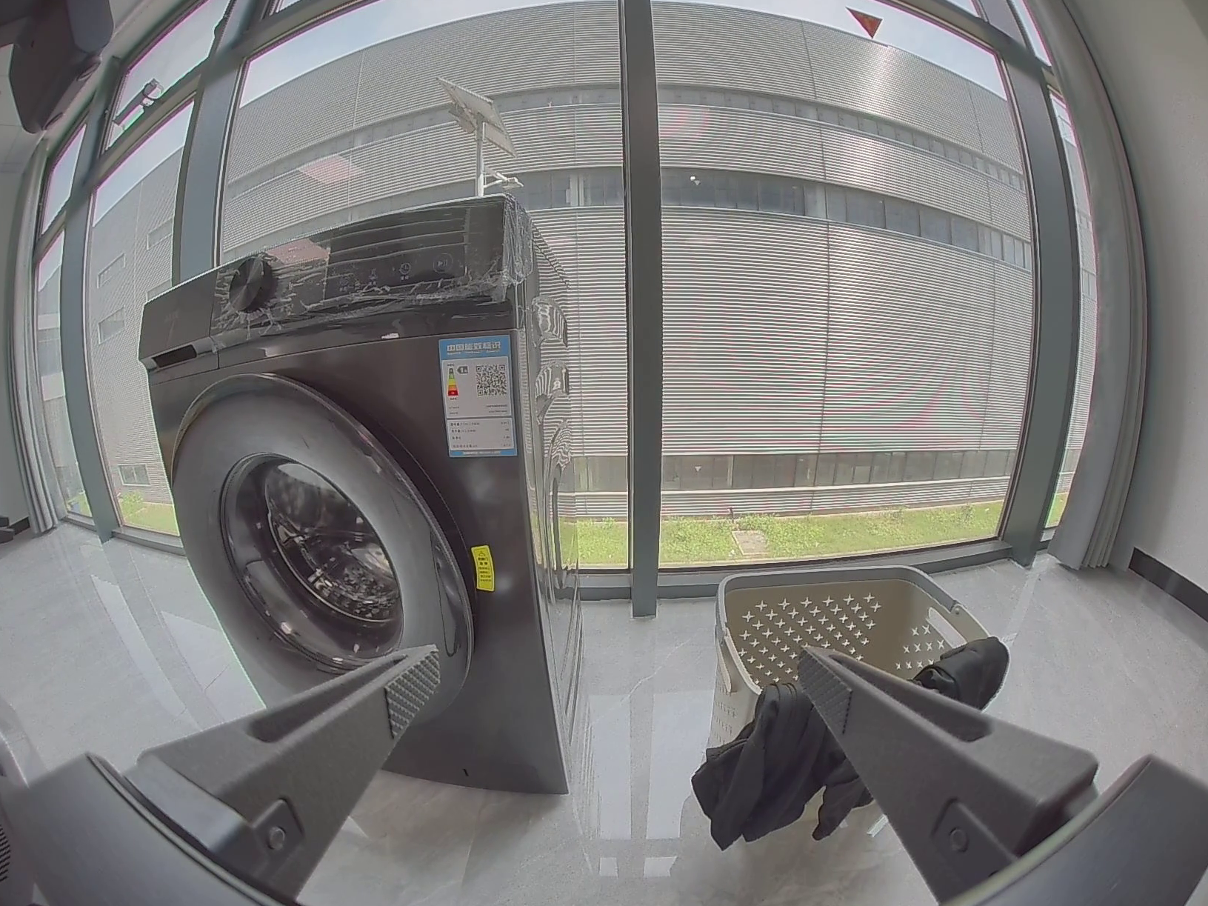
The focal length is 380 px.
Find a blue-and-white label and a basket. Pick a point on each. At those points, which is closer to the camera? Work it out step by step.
Blue-and-white label: pixel (476, 372), depth ≈ 32.7 cm
Basket: pixel (881, 613), depth ≈ 56.2 cm
Comparison: 32.7 < 56.2
Closer: blue-and-white label
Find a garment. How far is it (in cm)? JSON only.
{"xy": [752, 784], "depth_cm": 31.6}
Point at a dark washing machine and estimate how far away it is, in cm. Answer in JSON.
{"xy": [387, 329], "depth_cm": 31.2}
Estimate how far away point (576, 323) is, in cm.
94.1
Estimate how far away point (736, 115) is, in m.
0.757
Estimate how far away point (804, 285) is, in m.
0.902
